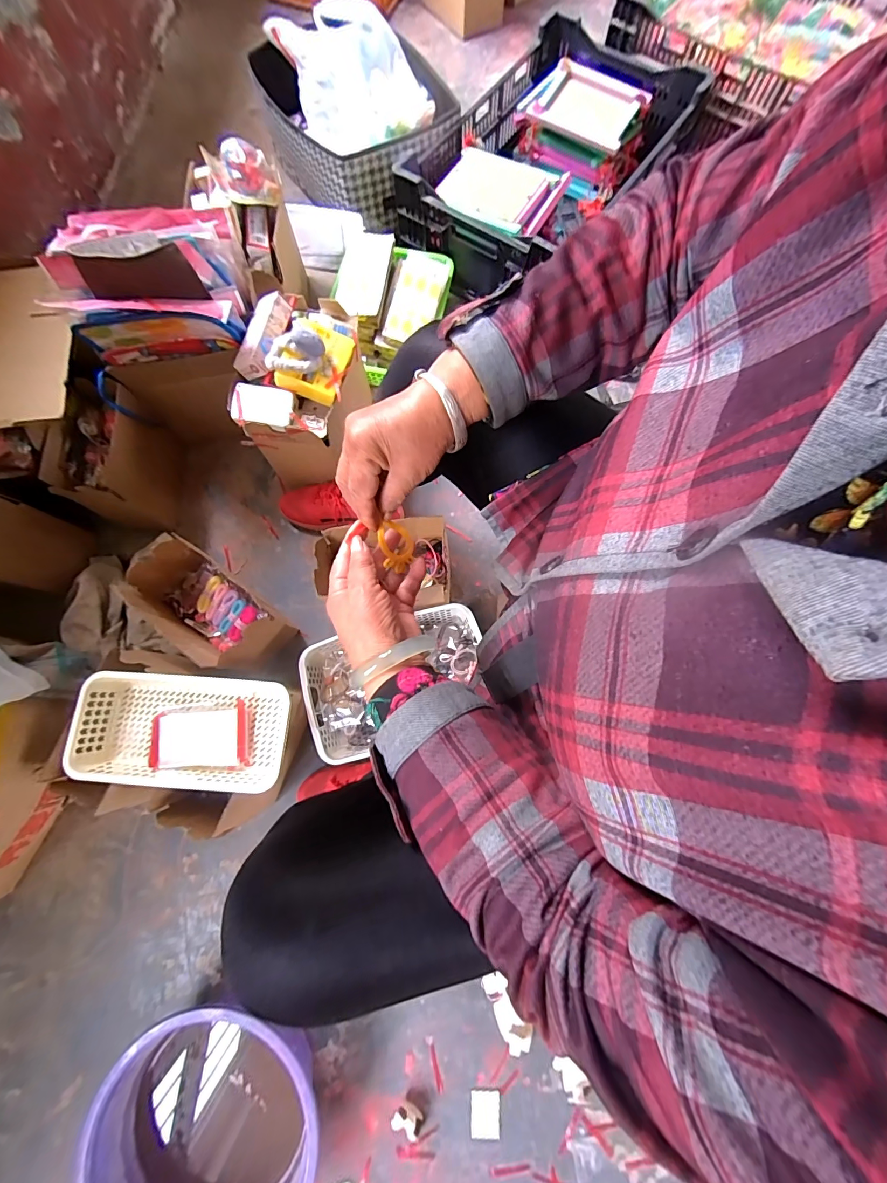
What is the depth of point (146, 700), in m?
0.513
